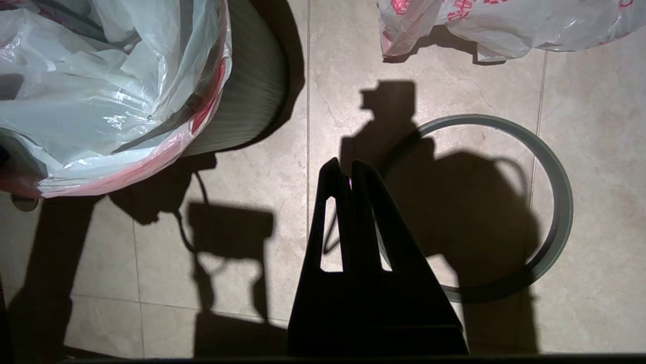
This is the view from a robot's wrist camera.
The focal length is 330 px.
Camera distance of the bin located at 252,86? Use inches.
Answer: 13 in
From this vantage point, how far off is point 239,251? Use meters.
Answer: 0.52 m
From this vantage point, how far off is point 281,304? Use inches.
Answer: 20 in
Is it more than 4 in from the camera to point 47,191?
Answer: Yes
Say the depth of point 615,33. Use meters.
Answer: 0.36 m
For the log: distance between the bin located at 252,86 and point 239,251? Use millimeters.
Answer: 287 mm
